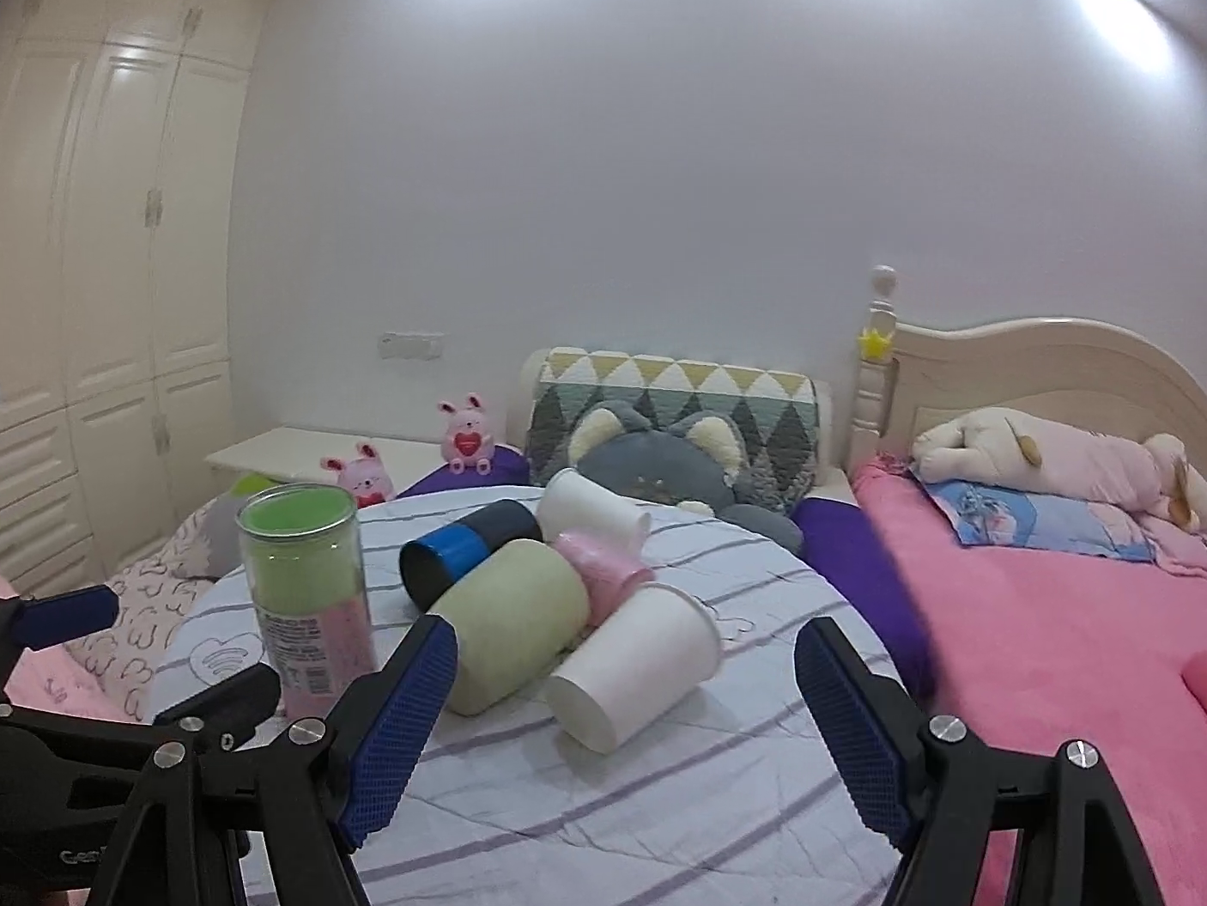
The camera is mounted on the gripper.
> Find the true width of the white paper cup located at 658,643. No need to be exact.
The white paper cup located at 658,643 has a width of 6 cm.
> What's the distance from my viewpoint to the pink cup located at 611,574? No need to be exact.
The depth of the pink cup located at 611,574 is 35 cm.
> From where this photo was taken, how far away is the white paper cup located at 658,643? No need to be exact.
The picture puts the white paper cup located at 658,643 at a depth of 27 cm.
